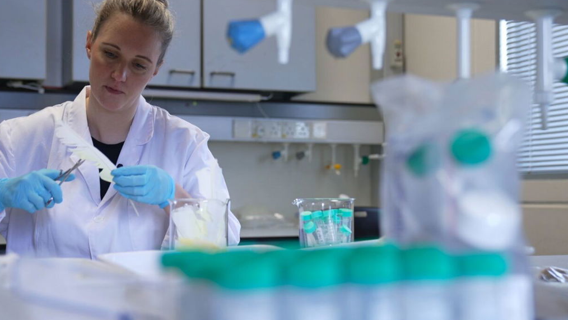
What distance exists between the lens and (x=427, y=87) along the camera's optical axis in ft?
2.28

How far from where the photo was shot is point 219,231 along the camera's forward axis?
50.0 inches

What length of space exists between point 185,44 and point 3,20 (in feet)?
2.66

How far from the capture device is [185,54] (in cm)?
314

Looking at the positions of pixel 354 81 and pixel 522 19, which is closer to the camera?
pixel 522 19

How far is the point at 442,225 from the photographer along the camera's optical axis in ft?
2.06

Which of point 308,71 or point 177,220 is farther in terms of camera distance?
point 308,71

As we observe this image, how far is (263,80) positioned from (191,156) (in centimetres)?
135

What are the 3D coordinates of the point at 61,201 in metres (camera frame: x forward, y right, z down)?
(1.71, -0.58, 0.11)

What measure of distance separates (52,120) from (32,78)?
1085 mm

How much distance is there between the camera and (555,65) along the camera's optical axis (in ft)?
3.20

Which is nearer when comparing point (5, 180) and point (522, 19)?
point (522, 19)

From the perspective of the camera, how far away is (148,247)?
1.79 metres

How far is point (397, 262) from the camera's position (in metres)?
0.56

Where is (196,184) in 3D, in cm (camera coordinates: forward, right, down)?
(194, -26, 7)

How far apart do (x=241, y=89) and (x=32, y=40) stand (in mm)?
1004

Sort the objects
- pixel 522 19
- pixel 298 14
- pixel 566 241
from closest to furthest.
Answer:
pixel 522 19, pixel 566 241, pixel 298 14

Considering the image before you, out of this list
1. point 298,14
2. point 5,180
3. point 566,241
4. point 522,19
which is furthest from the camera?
point 298,14

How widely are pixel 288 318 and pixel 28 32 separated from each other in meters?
2.72

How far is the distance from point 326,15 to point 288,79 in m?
0.50

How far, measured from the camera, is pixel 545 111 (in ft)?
3.37

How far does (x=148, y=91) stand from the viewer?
306cm

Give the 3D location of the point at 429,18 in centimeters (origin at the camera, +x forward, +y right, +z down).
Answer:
(354, 80, -78)
